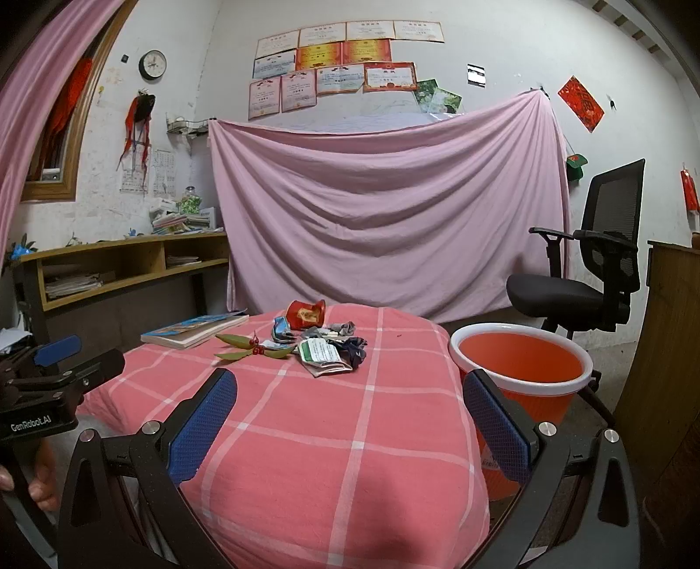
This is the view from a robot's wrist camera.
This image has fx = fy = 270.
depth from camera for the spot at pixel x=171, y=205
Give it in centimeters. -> Roughly 110.3cm from the viewpoint.
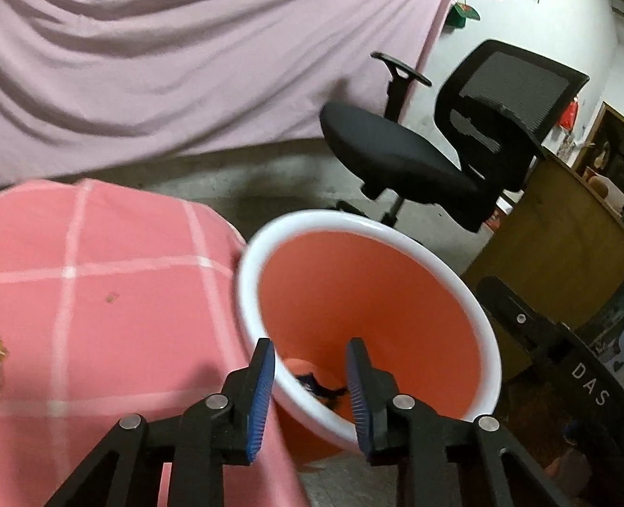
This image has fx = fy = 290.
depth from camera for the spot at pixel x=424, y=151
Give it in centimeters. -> Roughly 74.6cm from the viewpoint.
